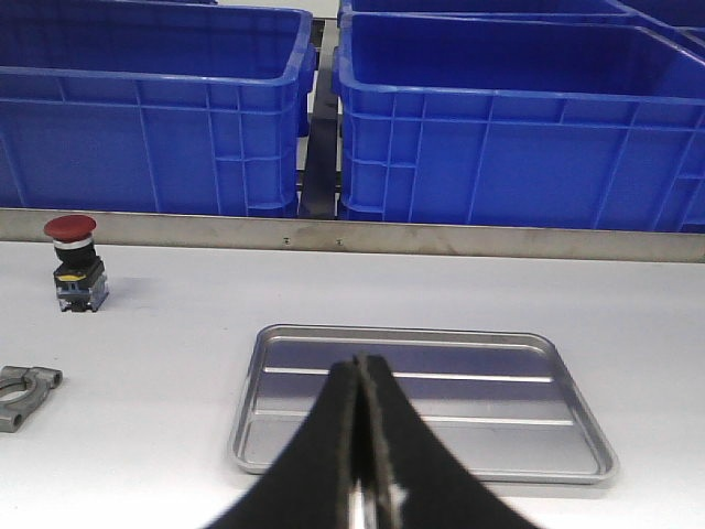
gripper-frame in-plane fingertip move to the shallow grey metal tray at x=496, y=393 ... right 101mm and down 162mm
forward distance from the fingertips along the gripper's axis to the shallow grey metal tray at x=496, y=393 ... 233mm
